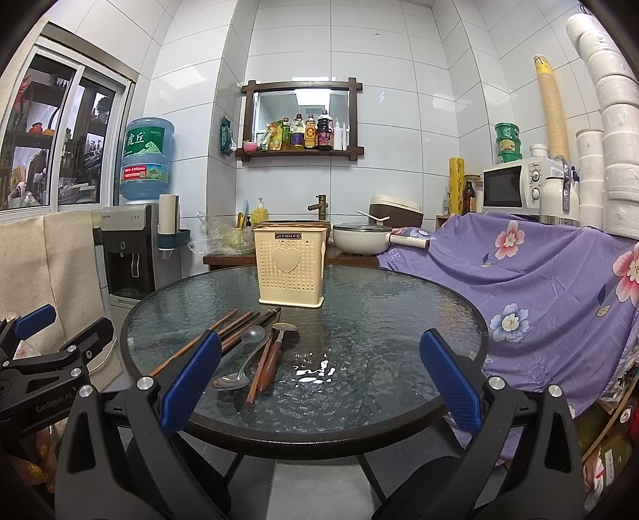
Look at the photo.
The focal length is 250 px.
Compare the holder at (292, 268) with pixel (336, 469): which one is closer to the camera? Answer: the holder at (292, 268)
How far into the scene is the utensils at (269, 368), counting from the camera? No need to be exact. Answer: approx. 11 in
Which is further into the scene, pixel (520, 279) or the pot at (360, 240)? Answer: the pot at (360, 240)
